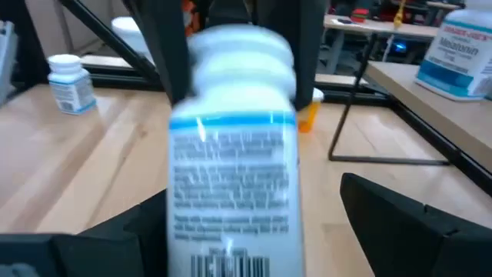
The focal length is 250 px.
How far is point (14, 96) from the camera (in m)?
0.42
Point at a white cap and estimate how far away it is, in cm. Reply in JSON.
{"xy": [231, 37], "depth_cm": 7.8}
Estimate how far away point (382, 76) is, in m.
0.26
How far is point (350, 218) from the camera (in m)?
0.10
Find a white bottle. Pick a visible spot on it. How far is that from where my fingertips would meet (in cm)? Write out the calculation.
Where the fingertips would meet: pixel (271, 183), depth ≈ 10.9 cm
White bottle: pixel (69, 78), depth ≈ 36.6 cm
Forward = object depth − fingertip depth = 36.6 − 10.9 = 25.7 cm
Right of the fingertips ≈ -27.4 cm
Down from the fingertips ≈ -11.1 cm
Straight-line distance = √(forward² + right² + down²) = √(25.7² + (-27.4)² + (-11.1)²) = 39.2 cm
